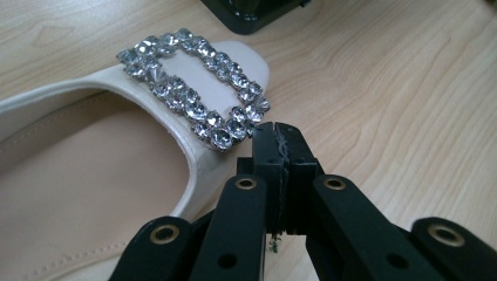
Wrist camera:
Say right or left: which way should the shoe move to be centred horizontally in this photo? Right
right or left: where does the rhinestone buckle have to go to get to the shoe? Left
